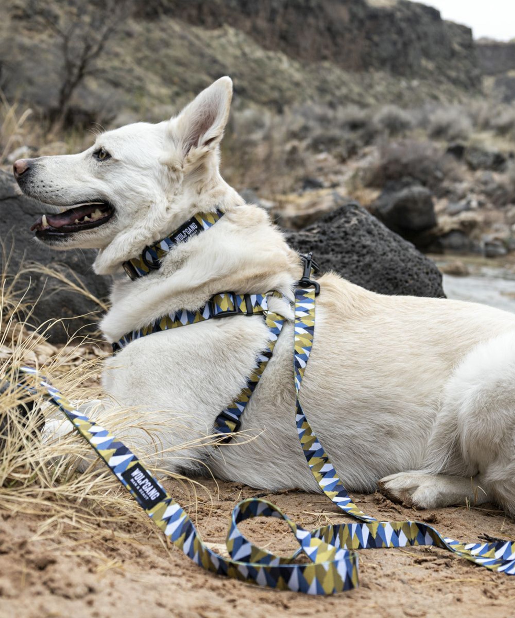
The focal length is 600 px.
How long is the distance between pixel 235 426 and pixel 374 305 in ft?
3.49

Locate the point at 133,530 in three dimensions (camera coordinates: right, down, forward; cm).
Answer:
(-46, 82, 221)

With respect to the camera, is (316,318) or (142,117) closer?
(316,318)

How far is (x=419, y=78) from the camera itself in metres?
52.2

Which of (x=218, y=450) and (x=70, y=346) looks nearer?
(x=218, y=450)

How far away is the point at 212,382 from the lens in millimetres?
3021

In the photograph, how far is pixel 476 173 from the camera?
22.5 metres

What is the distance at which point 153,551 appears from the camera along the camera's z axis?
2.07 m

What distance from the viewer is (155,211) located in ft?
11.0

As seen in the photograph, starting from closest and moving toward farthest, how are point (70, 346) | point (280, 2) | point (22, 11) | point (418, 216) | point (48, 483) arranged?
1. point (48, 483)
2. point (70, 346)
3. point (418, 216)
4. point (22, 11)
5. point (280, 2)

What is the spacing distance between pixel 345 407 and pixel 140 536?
48.2 inches

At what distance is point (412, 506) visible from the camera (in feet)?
9.53

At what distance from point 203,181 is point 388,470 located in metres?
1.86

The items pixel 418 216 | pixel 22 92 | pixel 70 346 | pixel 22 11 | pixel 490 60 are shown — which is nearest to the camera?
pixel 70 346

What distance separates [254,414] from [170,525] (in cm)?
102

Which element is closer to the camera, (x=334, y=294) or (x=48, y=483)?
(x=48, y=483)

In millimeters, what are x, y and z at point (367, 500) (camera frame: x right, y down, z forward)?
(541, 944, 2965)

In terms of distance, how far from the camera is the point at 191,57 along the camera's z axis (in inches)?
1405

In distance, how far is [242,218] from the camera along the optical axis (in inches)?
138

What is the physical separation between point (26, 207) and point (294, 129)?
2368 centimetres

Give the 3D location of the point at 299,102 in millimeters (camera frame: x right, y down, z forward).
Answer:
(2674, -13259, 38531)

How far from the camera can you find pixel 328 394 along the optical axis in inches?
118

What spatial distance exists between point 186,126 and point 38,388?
5.78 feet
